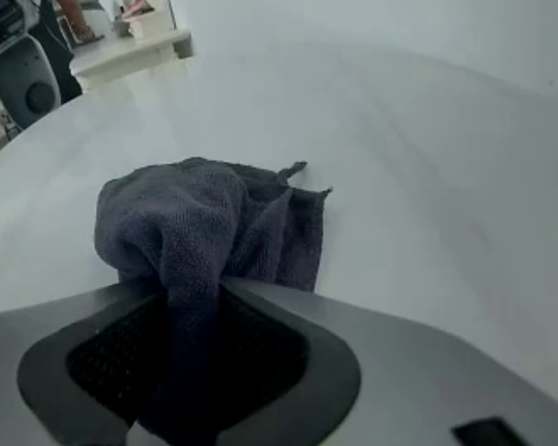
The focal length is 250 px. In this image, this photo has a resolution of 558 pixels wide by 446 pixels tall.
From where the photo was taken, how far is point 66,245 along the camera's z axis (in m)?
0.144

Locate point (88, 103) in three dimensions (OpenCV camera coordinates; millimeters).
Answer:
(-318, -194, 319)

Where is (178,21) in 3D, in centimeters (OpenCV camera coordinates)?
(-34.5, -76.5, 71.9)

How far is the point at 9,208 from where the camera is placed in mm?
162

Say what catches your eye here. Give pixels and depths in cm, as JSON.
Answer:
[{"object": "cloth", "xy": [207, 227], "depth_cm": 10.0}]

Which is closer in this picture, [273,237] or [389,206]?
[273,237]

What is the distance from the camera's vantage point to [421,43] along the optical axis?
0.292 metres

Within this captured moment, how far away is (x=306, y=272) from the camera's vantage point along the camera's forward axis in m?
0.140

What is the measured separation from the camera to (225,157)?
0.662 feet

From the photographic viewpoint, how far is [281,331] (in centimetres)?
8.1

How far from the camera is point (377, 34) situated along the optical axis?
1.065 feet

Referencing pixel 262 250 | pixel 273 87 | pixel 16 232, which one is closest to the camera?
pixel 262 250

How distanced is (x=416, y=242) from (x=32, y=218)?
28.3 cm

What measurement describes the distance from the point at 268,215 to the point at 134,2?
1228 millimetres

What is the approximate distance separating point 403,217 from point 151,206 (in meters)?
0.140

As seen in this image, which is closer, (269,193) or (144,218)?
(144,218)

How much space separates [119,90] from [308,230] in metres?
0.423

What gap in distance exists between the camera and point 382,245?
147 mm
